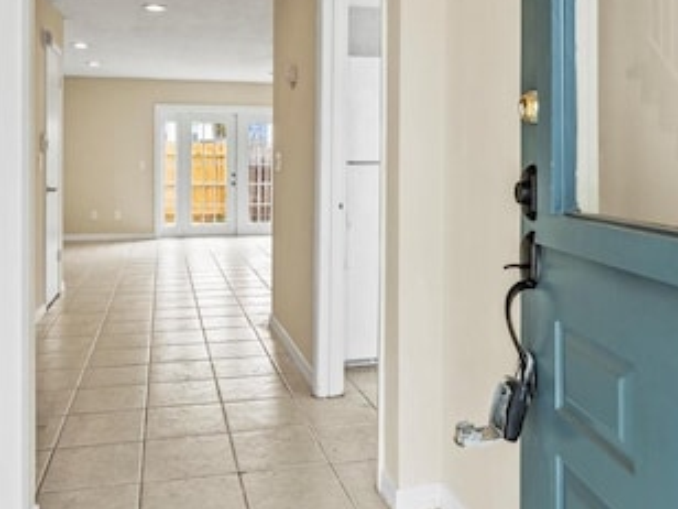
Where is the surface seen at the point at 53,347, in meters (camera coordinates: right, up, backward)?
(-1.68, -0.52, -3.94)

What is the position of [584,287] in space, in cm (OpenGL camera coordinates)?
(36, -4, -102)

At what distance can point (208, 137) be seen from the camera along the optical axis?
9.51 meters

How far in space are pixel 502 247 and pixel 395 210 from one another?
0.45m

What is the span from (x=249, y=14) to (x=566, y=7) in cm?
443

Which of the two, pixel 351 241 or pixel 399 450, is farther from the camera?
pixel 351 241

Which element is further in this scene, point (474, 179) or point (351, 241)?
point (351, 241)

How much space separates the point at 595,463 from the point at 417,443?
3.82ft

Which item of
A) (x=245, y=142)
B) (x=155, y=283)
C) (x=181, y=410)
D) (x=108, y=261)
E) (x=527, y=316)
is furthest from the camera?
(x=245, y=142)

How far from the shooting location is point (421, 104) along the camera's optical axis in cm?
201

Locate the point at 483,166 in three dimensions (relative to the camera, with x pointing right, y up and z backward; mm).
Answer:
(385, 245, -1793)

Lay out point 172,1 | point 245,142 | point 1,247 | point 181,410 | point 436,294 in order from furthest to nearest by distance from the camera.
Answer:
1. point 245,142
2. point 172,1
3. point 181,410
4. point 436,294
5. point 1,247

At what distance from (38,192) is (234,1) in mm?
1931

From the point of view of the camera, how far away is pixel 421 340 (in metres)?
2.12

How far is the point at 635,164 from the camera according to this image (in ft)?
3.58

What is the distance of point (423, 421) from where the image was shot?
2152mm

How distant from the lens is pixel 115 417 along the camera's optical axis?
9.53 ft

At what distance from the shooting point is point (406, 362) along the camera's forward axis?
2123 millimetres

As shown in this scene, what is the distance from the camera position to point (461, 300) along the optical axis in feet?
6.46

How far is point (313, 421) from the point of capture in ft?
9.61

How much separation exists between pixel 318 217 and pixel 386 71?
3.51 feet

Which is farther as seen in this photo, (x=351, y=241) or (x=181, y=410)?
(x=351, y=241)

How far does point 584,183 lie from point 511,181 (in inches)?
22.4
